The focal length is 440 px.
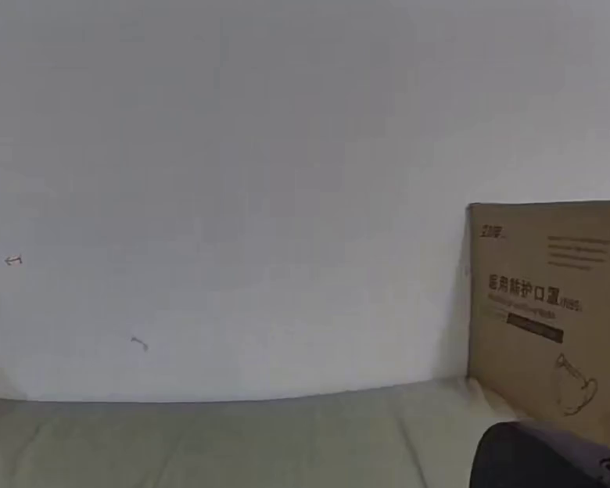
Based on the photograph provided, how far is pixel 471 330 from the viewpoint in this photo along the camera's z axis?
49.52 inches

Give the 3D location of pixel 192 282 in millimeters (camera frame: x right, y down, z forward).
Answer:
(-280, 99, 1090)

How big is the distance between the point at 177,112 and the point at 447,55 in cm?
79.6

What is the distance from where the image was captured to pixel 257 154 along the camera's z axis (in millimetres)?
1108

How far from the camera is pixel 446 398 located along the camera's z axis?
1.088 m

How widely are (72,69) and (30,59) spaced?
0.433ft

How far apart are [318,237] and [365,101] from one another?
1.275 feet

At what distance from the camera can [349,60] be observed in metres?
1.146

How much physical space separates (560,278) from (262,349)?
0.739 metres

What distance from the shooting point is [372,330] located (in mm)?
1202

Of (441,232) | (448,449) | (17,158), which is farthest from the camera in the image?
(441,232)

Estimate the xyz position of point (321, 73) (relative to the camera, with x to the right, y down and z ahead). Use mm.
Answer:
(53, -450, 1131)

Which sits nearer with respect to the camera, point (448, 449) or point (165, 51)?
point (448, 449)

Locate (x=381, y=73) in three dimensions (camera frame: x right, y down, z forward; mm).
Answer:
(222, -463, 1167)

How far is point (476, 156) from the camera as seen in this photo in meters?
1.245

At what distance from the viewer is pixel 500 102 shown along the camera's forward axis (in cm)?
125.4

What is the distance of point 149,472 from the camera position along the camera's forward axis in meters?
0.733

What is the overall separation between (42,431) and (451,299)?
3.687ft

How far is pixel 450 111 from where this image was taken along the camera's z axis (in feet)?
3.996

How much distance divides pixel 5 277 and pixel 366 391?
1018mm

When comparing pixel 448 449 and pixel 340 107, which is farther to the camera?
pixel 340 107

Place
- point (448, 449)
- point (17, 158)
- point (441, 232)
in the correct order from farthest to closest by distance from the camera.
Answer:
point (441, 232), point (17, 158), point (448, 449)

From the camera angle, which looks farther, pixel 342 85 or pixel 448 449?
pixel 342 85
